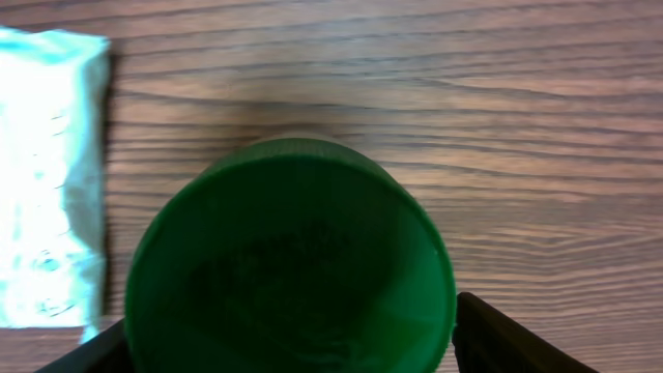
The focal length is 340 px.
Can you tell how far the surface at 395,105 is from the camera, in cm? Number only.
14.3
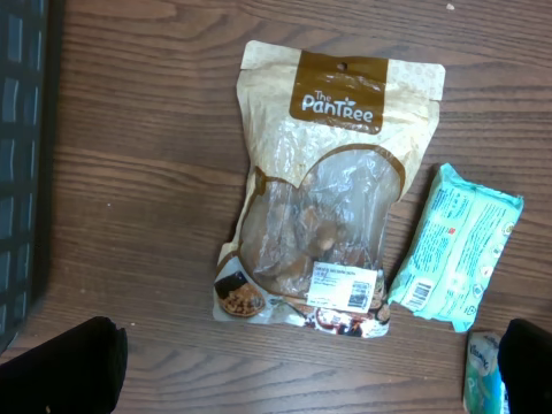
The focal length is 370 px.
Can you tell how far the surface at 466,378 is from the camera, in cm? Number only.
32.5
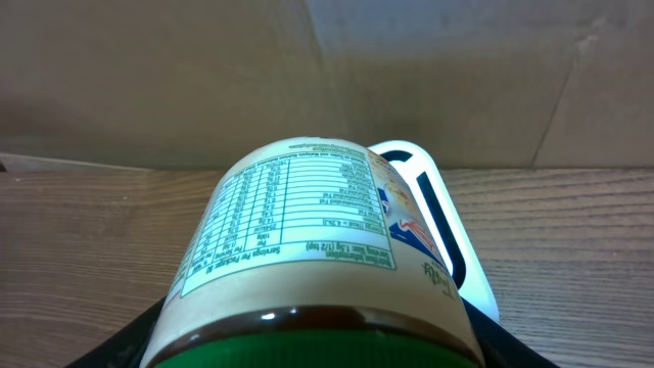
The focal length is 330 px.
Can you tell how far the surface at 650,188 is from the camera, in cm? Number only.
23.4
